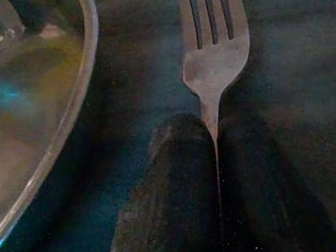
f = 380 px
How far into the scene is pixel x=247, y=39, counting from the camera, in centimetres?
11.5
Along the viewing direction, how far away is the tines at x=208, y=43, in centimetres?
12.1
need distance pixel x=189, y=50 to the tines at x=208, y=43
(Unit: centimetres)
0.8
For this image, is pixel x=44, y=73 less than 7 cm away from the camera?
no
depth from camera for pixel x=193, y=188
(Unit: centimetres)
6.7
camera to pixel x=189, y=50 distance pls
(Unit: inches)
5.0
